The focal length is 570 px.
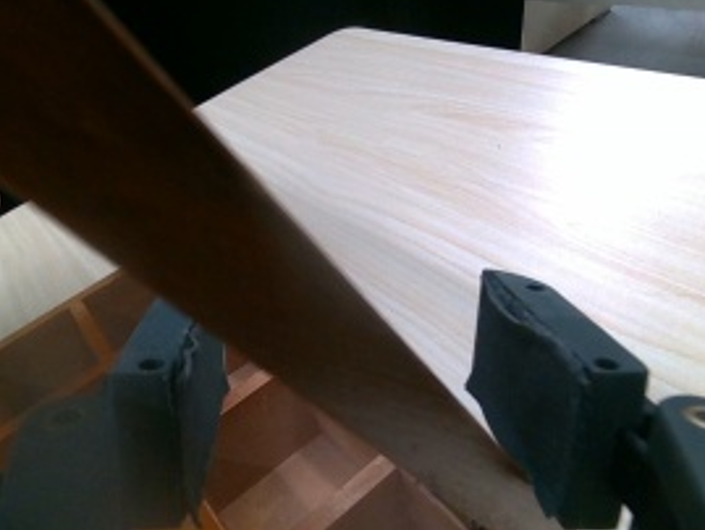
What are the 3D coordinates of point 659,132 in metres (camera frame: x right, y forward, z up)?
(0.195, 0.385, 0.084)

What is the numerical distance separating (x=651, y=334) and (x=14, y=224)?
50.4 centimetres

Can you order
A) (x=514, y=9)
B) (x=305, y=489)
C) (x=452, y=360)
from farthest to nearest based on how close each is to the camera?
(x=514, y=9) → (x=452, y=360) → (x=305, y=489)

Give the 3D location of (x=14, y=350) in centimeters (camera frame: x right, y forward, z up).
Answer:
(-17.7, 28.1, -4.4)

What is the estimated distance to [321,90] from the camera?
0.56 m

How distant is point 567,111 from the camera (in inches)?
16.84

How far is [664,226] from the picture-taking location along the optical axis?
31.9 centimetres

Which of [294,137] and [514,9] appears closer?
[294,137]

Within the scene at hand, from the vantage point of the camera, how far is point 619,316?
11.03 inches

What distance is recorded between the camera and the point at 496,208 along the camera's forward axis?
0.36 meters

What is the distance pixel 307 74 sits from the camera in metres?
0.60

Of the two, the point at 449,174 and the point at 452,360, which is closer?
the point at 452,360

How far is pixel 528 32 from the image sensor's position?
6.097ft

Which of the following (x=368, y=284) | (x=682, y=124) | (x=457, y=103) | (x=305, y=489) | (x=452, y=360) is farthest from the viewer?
(x=457, y=103)

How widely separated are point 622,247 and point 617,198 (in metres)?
0.04

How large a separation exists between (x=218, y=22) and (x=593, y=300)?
2.814ft

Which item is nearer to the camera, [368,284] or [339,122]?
[368,284]

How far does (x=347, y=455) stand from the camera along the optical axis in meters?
0.25

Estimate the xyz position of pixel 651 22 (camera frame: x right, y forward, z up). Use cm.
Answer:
(98.5, 200.3, 80.5)

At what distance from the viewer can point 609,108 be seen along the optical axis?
16.52 inches

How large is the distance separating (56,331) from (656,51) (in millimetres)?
2022

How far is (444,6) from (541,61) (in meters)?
0.82
